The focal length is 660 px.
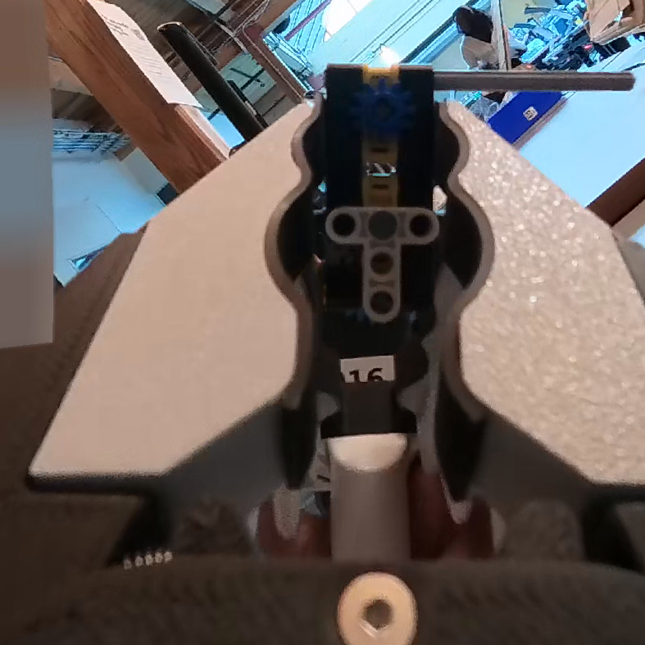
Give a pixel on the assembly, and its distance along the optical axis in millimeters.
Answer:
[380,192], 138 millimeters

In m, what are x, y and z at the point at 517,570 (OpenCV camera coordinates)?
(0.016, 0.018, 0.058)

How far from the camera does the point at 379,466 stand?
9.16 inches

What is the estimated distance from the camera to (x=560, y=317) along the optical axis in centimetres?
8.0

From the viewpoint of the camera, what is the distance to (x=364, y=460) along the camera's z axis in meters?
0.236

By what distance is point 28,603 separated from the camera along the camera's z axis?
0.209 ft

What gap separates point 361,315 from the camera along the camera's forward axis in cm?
14.7

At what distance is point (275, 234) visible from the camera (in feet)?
0.311

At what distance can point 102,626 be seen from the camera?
0.191 feet

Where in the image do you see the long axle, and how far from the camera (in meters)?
[532,79], 0.133 meters

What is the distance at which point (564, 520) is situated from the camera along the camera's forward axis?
0.064 m
